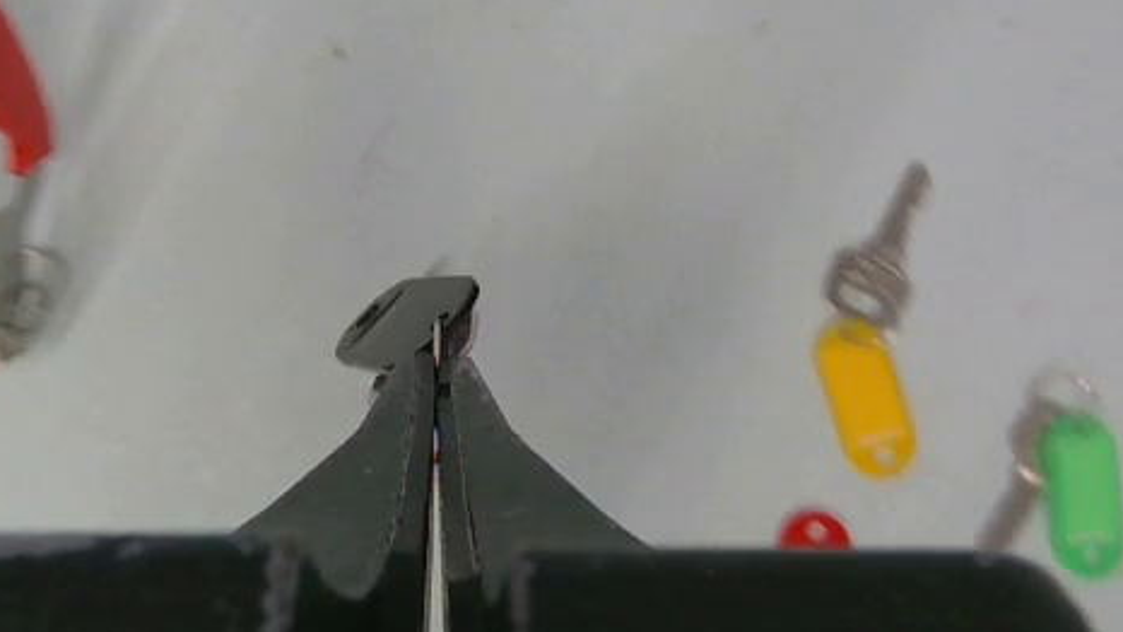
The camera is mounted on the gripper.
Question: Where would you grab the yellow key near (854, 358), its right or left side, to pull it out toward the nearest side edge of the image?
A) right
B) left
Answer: A)

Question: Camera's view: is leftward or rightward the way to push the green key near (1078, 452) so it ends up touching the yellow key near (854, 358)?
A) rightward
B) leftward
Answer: B)

